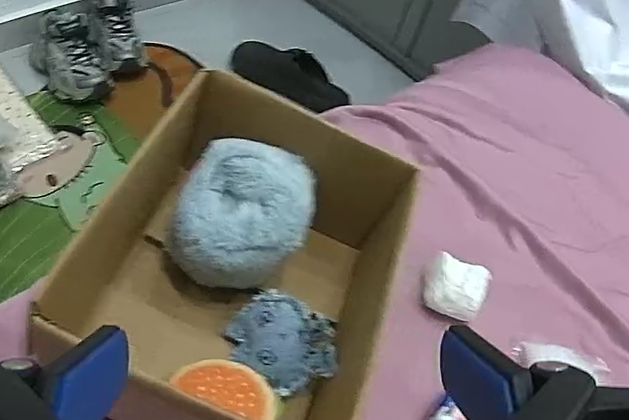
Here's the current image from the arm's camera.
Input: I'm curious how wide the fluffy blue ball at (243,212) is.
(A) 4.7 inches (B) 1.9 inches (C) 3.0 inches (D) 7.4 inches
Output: (C)
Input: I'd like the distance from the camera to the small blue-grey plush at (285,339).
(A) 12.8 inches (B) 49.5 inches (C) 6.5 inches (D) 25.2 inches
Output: (A)
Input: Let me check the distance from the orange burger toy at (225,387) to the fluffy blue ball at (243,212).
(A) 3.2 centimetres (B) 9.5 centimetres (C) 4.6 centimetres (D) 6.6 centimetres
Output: (B)
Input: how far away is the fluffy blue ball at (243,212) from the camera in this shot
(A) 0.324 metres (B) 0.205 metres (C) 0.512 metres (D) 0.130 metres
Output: (A)
